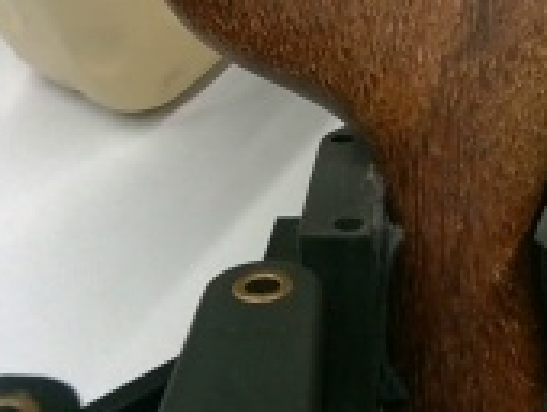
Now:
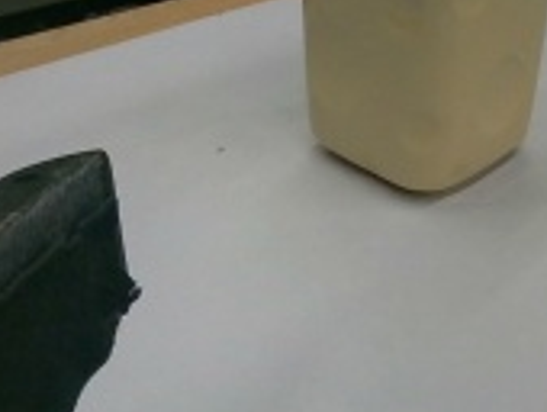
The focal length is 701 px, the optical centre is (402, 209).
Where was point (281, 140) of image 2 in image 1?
[0, 64]
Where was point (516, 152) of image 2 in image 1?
hidden
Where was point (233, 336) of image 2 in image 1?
out of view
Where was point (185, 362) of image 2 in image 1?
out of view
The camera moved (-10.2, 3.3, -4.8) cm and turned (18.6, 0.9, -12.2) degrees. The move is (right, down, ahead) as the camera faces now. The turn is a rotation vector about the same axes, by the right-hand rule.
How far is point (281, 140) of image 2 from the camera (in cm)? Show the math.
In image 1: (0, 64)
Lens distortion: small
With the camera's turn undone = (0, 64) rotated by (-18.6, -0.9, 12.2) degrees = (14, 211)
Parallax in x = 14 - 281 = -267 px
Pixels from centre = 14 - 402 = -388 px
Depth = (focal length * move right - pixels from centre * move ahead) / parallax = (701 * (-10.2) - (-388) * (-4.8)) / (-267) = (-7150.2 - 1862.4) / (-267) = -9012.6 / (-267) = 33.8 cm
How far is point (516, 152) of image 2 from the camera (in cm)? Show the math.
In image 1: hidden, so can't triangulate
Estimated depth: about 33.3 cm
